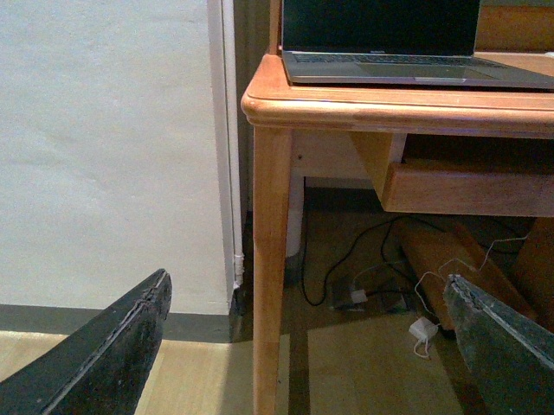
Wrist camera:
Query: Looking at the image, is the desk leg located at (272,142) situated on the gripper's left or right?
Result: left
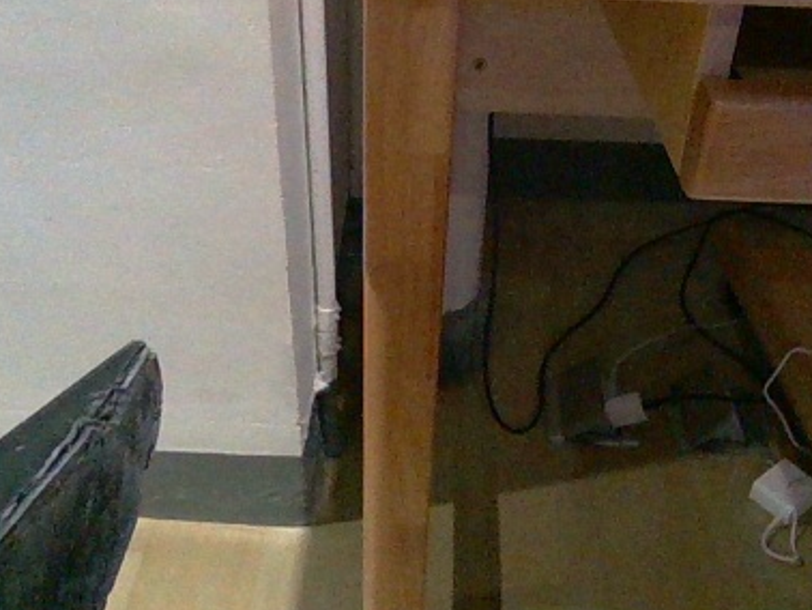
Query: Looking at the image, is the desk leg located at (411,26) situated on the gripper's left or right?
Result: left
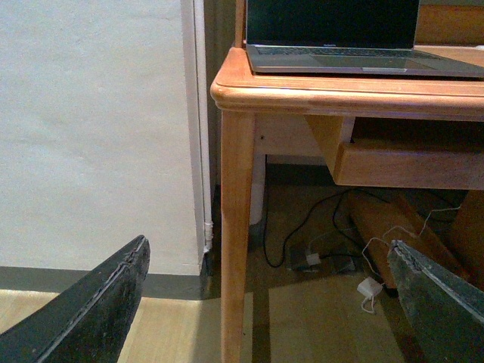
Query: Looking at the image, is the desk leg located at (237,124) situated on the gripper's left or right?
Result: left
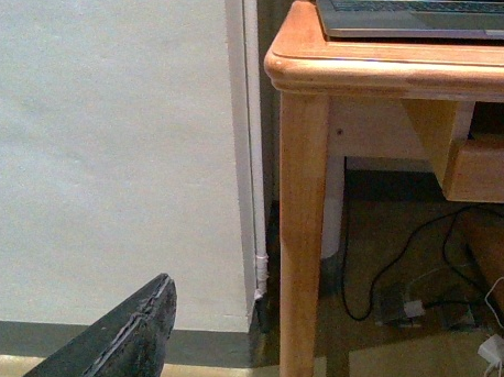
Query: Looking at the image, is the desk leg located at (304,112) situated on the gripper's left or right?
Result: left
